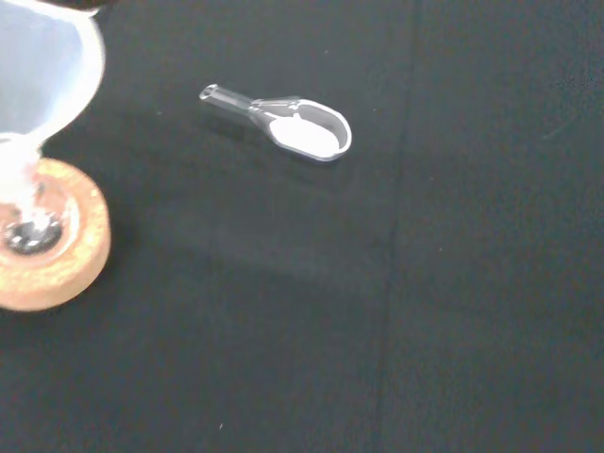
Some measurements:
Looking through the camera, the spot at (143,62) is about 40.1 cm away.
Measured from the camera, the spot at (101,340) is 31.9 cm away.
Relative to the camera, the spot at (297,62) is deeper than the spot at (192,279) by 8.7 cm.
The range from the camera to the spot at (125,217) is 35.2 cm.
